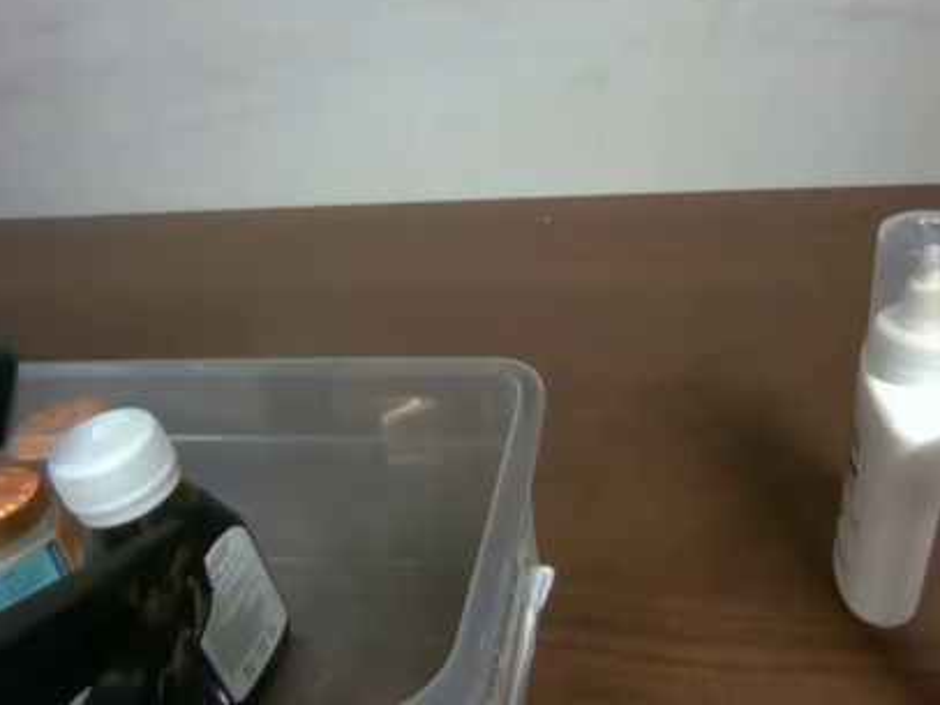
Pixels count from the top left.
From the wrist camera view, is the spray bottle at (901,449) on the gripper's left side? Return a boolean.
False
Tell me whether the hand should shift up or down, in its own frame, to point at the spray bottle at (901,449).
Down
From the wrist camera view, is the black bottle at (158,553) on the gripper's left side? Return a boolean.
True
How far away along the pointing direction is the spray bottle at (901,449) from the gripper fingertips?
11.1 cm
